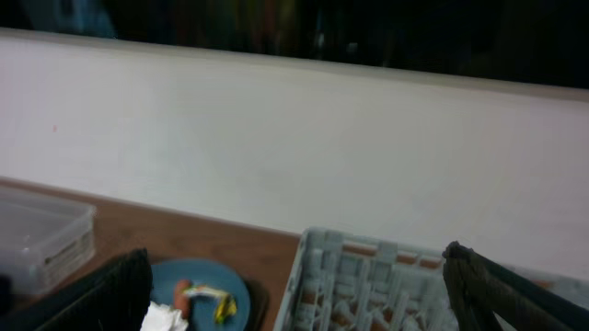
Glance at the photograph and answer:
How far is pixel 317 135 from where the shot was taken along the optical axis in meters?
0.606

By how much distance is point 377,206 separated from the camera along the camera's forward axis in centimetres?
63.2

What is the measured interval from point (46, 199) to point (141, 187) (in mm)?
195

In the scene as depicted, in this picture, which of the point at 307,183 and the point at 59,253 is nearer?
the point at 59,253

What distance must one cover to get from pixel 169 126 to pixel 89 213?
0.235 m

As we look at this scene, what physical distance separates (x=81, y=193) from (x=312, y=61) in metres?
0.674

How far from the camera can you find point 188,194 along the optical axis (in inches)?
27.88

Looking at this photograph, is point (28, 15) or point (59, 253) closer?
point (59, 253)

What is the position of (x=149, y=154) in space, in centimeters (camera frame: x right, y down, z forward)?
(-33.0, -2.1, 69.2)

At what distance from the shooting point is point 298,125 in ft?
1.988

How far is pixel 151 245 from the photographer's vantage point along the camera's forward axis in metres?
0.606

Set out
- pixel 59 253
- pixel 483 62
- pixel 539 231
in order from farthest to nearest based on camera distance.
pixel 539 231
pixel 483 62
pixel 59 253

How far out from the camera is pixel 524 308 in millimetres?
61

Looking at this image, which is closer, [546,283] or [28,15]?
[546,283]

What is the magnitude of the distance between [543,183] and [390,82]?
347mm

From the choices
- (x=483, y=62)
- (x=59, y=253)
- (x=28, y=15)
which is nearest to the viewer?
(x=59, y=253)

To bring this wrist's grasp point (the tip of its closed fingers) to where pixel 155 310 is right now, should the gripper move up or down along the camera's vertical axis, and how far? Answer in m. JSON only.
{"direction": "down", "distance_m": 0.164}

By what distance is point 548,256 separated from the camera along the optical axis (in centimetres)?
60.1

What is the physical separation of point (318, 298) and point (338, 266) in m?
0.074

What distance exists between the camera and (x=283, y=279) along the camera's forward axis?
55.4 cm

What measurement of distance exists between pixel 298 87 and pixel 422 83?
0.750ft

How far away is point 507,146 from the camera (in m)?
0.548

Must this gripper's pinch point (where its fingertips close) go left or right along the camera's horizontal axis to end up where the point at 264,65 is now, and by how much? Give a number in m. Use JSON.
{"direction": "left", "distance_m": 0.052}

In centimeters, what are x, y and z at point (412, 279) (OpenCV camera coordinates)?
(21.4, 20.5, 52.5)

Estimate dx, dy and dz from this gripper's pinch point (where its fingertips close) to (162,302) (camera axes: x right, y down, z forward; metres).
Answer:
(-0.204, 0.184, 0.374)

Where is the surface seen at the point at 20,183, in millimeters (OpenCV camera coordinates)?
(-718, 52, 784)

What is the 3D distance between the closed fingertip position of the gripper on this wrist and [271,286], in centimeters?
47.7
